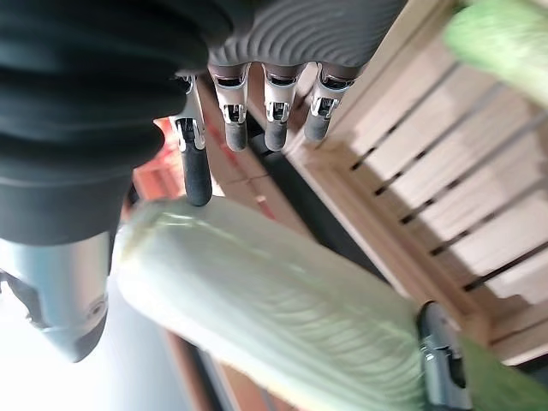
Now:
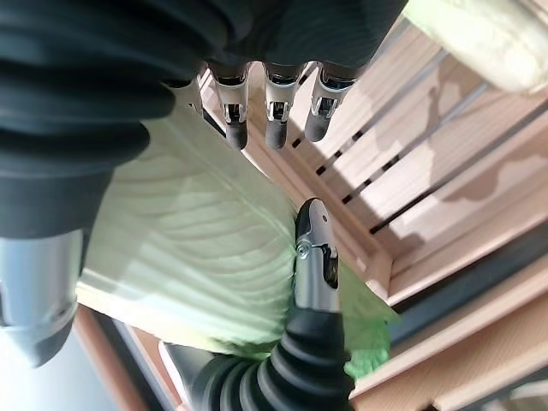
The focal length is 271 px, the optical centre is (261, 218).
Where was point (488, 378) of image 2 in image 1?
out of view
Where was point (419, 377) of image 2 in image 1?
out of view
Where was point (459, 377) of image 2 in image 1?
out of view
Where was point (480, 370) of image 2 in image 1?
out of view
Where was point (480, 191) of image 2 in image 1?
out of view
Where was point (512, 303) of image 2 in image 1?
out of view
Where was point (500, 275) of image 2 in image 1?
out of view
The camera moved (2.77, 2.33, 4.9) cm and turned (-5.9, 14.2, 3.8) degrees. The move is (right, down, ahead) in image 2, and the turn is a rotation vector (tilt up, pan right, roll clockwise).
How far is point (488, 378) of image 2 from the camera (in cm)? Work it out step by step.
Match in image 1: out of view, so can't triangulate
Depth by eye ≈ 30.5 cm
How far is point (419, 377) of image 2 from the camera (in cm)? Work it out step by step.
Match in image 1: out of view, so can't triangulate
Depth by eye ≈ 36.0 cm
